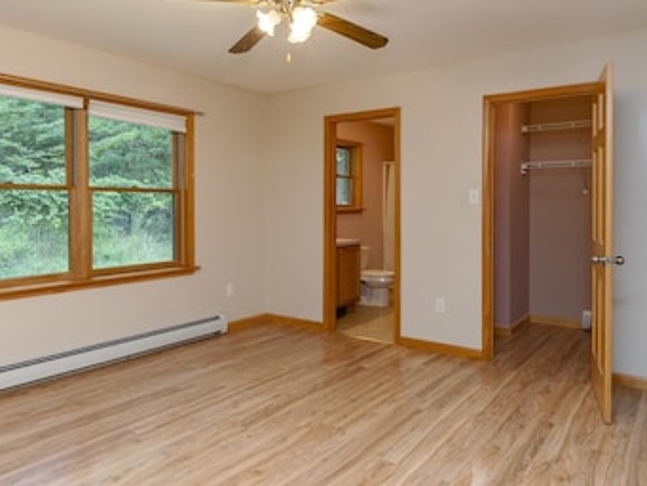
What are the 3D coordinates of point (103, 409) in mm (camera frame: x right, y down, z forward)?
(-1282, 948, 3094)

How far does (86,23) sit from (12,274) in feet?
5.57

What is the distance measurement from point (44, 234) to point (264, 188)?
2272mm

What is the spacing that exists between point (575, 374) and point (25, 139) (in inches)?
160

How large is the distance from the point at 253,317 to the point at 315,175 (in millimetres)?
1522

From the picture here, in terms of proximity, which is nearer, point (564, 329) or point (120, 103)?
point (120, 103)

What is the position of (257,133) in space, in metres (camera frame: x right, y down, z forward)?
(-0.68, -1.11, 5.21)

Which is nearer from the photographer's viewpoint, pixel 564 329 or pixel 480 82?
pixel 480 82

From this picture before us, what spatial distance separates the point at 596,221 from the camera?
11.2ft

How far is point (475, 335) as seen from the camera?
4.25 m

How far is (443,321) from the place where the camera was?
14.4 feet

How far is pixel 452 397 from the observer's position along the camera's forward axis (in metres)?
3.43

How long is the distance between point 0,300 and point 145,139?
5.37 ft

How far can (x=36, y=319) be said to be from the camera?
3449mm

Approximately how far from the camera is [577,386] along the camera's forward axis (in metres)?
3.67

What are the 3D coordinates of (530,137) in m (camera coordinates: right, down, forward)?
(2.09, -1.09, 5.48)

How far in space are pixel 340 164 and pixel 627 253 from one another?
3627 millimetres

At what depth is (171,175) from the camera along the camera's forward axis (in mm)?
4496

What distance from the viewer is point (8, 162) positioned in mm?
3281

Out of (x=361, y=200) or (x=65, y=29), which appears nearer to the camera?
(x=65, y=29)

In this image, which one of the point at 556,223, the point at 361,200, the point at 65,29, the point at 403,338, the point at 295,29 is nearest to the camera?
the point at 295,29

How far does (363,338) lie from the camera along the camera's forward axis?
15.8ft

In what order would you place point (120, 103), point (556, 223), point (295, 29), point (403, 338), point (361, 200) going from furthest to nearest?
1. point (361, 200)
2. point (556, 223)
3. point (403, 338)
4. point (120, 103)
5. point (295, 29)
